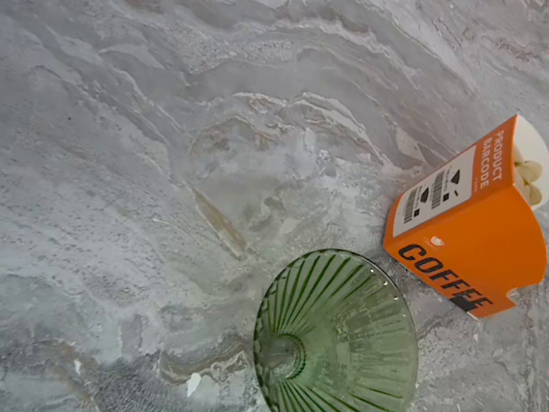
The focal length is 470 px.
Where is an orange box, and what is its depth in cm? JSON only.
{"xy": [461, 227], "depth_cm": 31.2}
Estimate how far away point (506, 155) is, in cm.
28.1
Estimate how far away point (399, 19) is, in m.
0.429
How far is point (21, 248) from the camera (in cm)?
24.7
